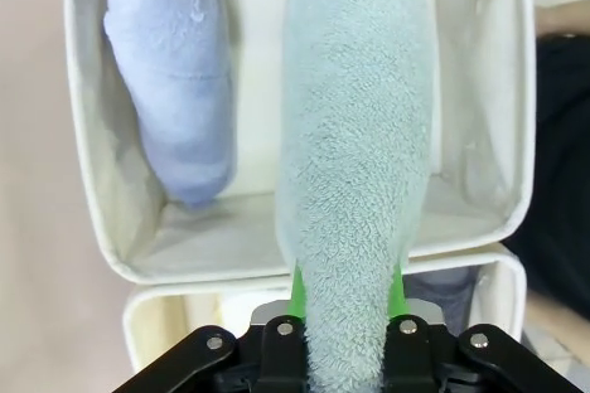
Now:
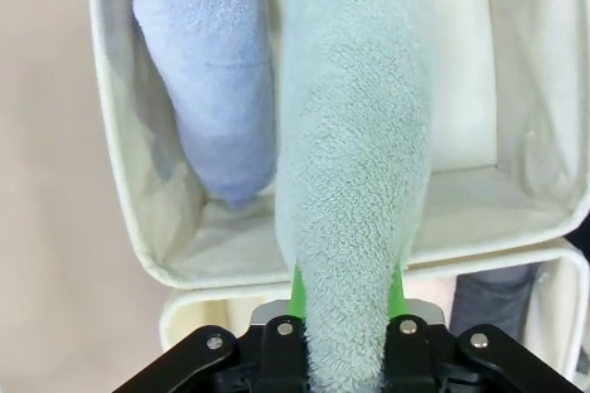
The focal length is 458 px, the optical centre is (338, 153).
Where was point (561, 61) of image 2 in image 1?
[500, 79]
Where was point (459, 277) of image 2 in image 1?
[403, 279]
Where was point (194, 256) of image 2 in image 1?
[155, 254]
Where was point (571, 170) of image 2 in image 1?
[507, 181]
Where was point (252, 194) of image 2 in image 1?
[210, 197]
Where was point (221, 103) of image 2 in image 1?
[182, 113]
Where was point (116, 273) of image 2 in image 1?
[80, 271]
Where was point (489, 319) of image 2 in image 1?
hidden
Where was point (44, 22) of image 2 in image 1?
[17, 27]
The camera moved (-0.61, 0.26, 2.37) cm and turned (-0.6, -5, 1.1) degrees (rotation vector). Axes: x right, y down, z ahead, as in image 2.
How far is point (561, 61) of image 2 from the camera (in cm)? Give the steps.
Same point in image 1: (500, 79)
Lens distortion: too large to triangulate
Depth ≈ 26.5 cm
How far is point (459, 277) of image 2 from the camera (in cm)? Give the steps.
Same point in image 1: (403, 279)
Lens distortion: too large to triangulate
Depth ≈ 33.1 cm
